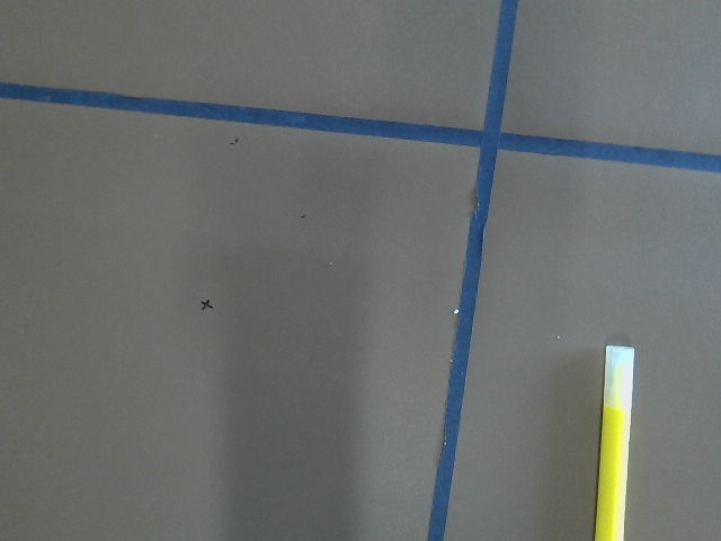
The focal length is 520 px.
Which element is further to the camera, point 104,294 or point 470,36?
point 104,294

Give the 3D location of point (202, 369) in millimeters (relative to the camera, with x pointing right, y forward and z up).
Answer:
(-104, 340, -65)

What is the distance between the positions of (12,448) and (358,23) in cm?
36.3

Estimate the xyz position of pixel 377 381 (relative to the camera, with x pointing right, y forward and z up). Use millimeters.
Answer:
(10, 331, -72)

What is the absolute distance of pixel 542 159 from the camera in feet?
1.040

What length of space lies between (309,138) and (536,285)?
169 mm

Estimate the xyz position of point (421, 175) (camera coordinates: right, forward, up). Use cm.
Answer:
(3.7, 32.4, 5.8)

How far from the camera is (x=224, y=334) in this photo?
13.31 inches

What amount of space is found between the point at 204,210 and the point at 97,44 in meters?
0.129

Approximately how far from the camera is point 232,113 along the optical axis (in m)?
0.332

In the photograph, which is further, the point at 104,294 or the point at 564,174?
the point at 104,294

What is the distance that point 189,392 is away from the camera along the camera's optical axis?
0.341 meters

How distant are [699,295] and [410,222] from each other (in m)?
0.179

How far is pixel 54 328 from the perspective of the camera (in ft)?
1.139

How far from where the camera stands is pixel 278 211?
33.2cm

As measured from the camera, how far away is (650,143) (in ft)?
1.022

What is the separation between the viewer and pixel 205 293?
0.338 m

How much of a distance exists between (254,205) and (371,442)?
0.169m

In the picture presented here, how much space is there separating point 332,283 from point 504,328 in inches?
4.35

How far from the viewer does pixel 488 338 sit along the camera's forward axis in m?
0.324
